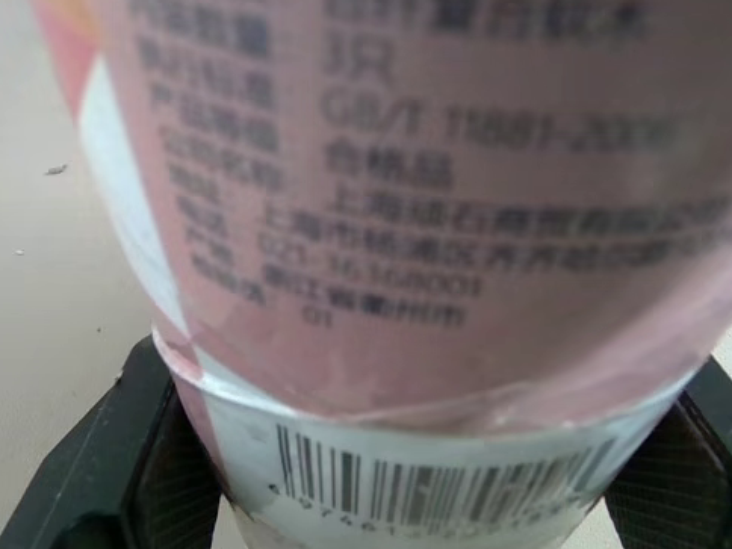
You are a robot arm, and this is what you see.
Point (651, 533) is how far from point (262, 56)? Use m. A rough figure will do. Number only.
0.07
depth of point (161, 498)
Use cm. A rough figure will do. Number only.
6
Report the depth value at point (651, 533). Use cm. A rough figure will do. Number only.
7
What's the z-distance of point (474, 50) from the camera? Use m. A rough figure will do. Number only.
0.04
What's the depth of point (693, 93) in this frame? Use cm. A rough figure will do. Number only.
4
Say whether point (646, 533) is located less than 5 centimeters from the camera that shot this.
No.
